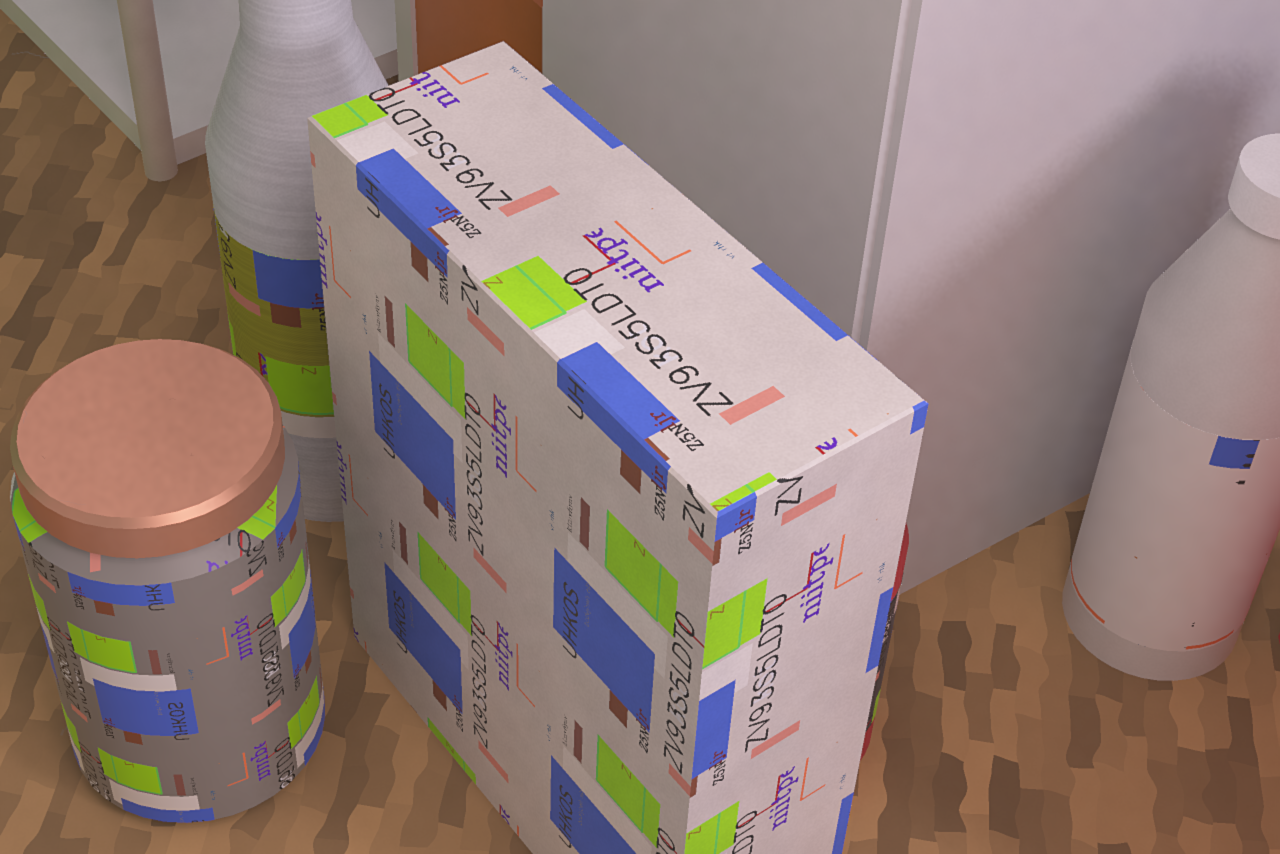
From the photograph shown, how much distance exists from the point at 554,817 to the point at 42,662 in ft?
0.594

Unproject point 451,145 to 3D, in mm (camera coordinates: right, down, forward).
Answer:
(-46, -69, 511)

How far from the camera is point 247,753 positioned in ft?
1.940

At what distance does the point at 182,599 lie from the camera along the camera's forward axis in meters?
0.536

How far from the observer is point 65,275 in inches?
30.67

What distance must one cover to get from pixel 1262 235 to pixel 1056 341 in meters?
0.096

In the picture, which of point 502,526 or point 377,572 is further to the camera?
point 377,572

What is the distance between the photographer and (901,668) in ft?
2.174

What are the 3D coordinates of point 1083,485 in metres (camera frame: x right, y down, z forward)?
(0.152, 0.020, 0.714)

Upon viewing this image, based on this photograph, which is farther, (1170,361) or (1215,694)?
(1215,694)

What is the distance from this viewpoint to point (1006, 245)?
0.590 meters

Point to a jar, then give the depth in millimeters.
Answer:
(171,576), 531 millimeters

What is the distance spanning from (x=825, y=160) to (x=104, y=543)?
0.212 meters

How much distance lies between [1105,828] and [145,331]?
1.247 ft

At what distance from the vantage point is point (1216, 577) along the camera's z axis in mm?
628

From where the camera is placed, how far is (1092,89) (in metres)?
0.567

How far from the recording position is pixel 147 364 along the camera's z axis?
558 millimetres

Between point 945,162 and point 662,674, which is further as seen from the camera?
point 945,162
